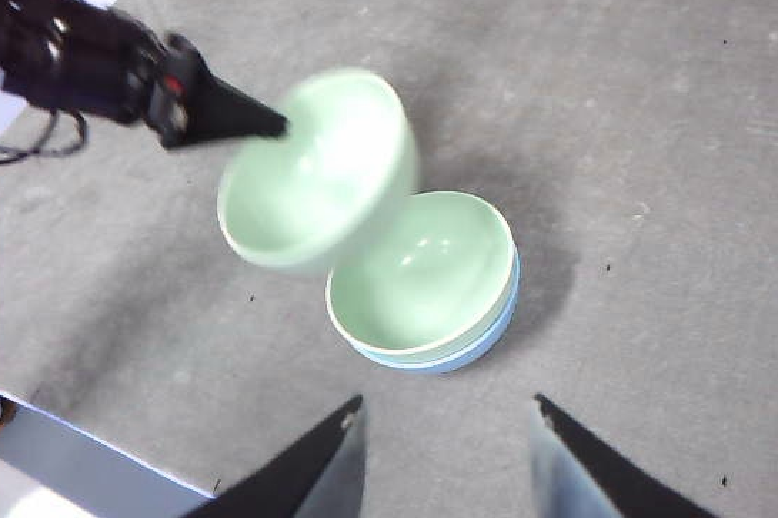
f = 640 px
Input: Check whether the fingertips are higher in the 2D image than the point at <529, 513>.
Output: yes
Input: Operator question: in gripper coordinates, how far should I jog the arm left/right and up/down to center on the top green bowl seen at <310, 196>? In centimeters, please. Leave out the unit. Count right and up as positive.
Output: -10.1, -3.5
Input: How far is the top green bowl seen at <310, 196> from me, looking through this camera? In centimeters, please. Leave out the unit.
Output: 47.0
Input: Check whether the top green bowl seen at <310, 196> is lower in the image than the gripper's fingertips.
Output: no
